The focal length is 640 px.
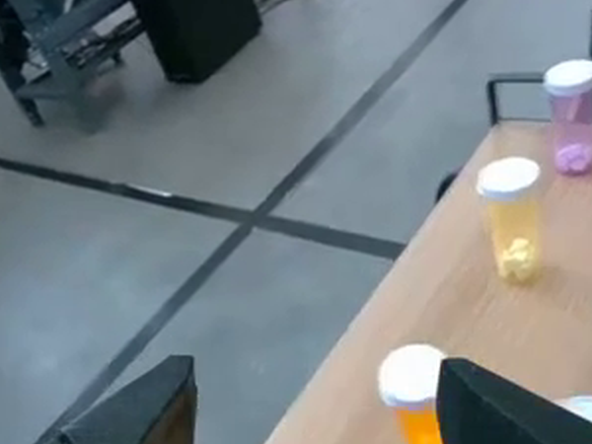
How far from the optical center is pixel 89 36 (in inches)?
141.55

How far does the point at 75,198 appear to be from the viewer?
2.740 metres

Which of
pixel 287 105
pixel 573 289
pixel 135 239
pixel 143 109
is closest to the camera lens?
pixel 573 289

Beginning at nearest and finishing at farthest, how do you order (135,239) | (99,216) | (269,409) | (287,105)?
(269,409), (135,239), (99,216), (287,105)

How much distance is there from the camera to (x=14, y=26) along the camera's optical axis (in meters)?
3.462

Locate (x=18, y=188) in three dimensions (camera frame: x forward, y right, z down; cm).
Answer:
(299.9, -131.9, -15.8)

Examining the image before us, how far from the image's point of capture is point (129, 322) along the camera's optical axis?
77.72 inches

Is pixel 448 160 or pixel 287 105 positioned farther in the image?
pixel 287 105

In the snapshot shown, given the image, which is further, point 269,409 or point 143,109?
point 143,109

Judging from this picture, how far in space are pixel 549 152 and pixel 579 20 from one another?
2408 mm

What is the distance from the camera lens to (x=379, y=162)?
221.2cm

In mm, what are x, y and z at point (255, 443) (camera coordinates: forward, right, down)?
(1473, -97, 524)

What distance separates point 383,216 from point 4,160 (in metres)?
2.276

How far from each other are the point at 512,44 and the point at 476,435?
268.7cm

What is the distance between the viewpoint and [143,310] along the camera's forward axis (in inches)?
78.64

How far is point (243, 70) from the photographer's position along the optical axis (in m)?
3.216

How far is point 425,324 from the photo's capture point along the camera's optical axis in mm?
325

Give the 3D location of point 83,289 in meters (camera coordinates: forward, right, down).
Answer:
(2.191, -0.743, 0.235)

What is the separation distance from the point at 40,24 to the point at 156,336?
206.1 centimetres

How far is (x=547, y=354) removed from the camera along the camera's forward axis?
28.8cm

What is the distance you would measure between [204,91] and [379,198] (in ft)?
4.666

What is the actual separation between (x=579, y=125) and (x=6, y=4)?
3608 mm

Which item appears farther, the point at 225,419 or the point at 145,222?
the point at 145,222
